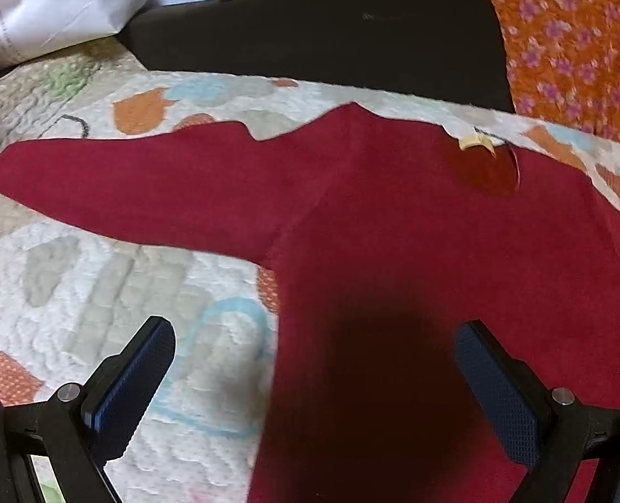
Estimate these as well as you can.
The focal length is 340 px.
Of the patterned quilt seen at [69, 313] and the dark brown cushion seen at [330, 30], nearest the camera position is the patterned quilt.
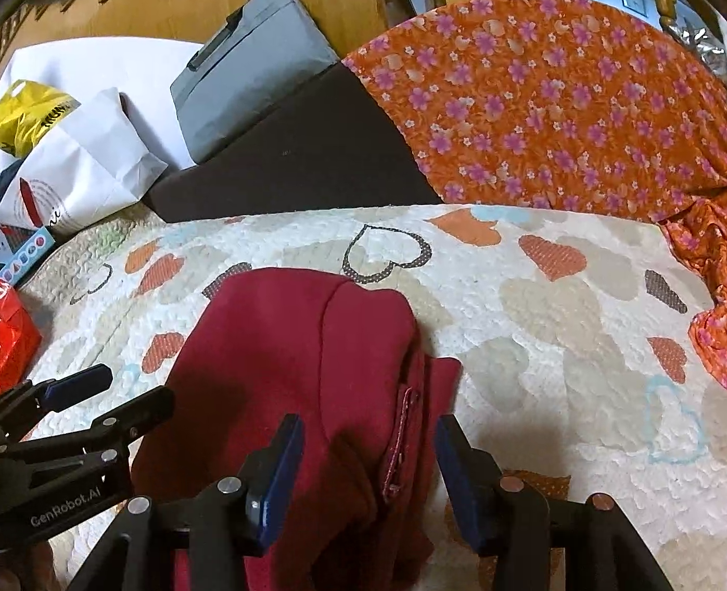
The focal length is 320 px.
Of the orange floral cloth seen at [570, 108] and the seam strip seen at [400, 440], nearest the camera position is the seam strip.
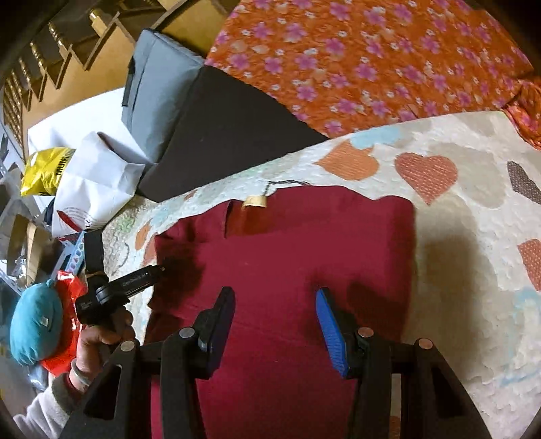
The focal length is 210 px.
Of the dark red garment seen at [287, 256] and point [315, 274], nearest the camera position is point [315, 274].
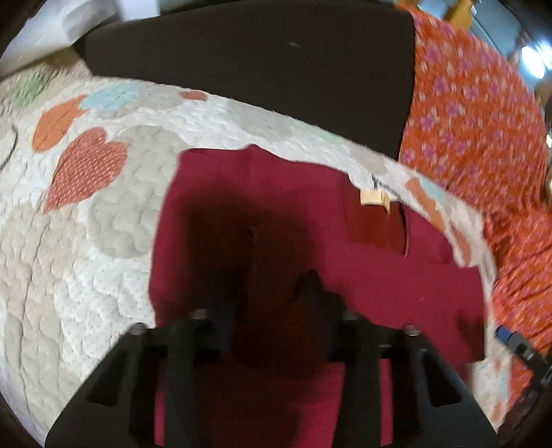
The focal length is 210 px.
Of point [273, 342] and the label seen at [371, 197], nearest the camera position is point [273, 342].
